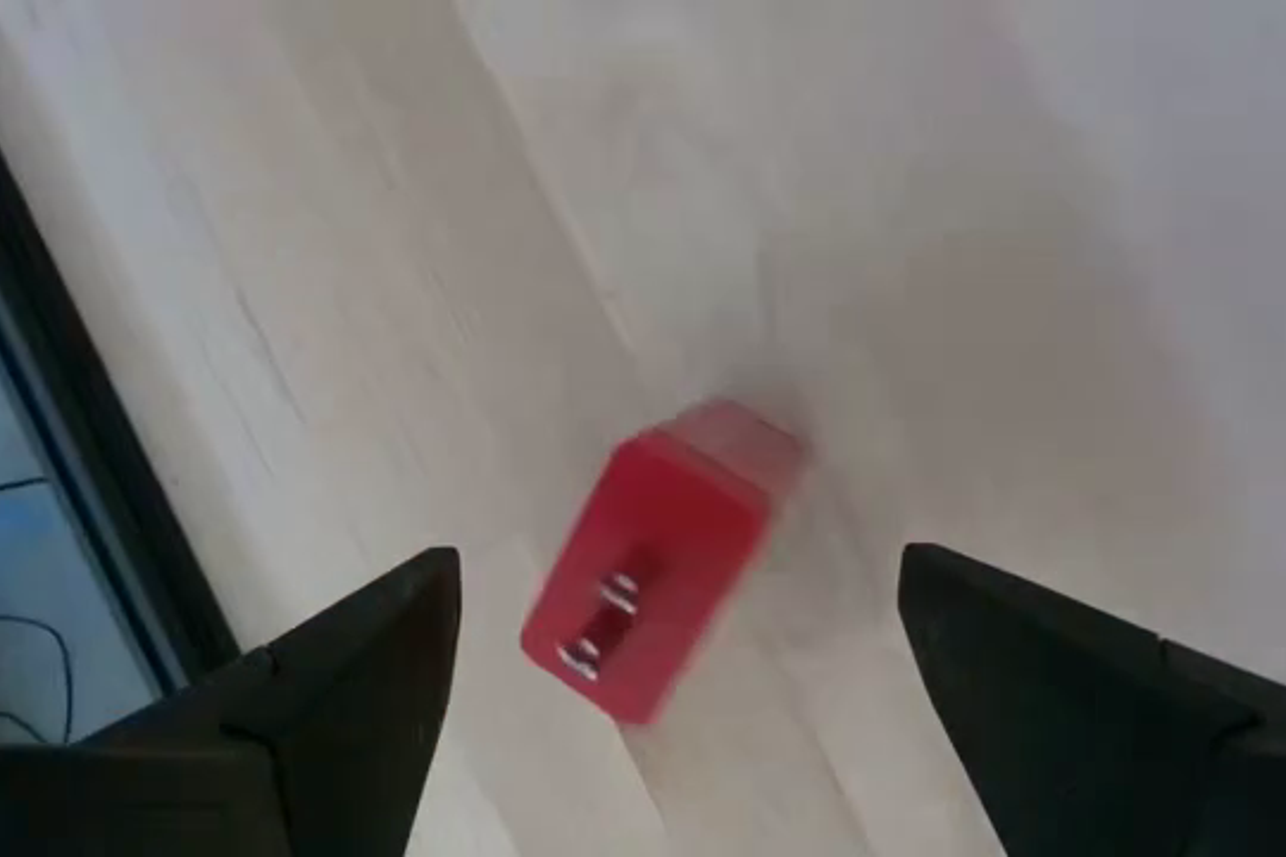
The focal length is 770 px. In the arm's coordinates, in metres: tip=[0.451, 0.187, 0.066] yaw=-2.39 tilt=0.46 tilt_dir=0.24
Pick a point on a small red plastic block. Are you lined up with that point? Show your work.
Small red plastic block: at (658, 572)
Going straight down, the gripper lands at: (701, 550)
Gap right in the image ≈ -0.006 m
Gap up in the image ≈ -0.004 m
Image right, in the arm's axes = (cos(yaw), sin(yaw)) = (cos(-2.39), sin(-2.39)) = (-0.731, -0.683)
Image up, in the arm's axes = (-sin(yaw), cos(yaw)) = (0.683, -0.731)
Move = gap right · image right + gap up · image up = -0.006 · (-0.731, -0.683) + (-0.004) · (0.683, -0.731) = (0.002, 0.007) m
New position = tip + move = (0.451, 0.187) + (0.002, 0.007) = (0.453, 0.194) m
Length of the move = √(0.002² + 0.007²) = 0.007 m
Lined up (within 0.02 m)? 0.007 < 0.02, so yes
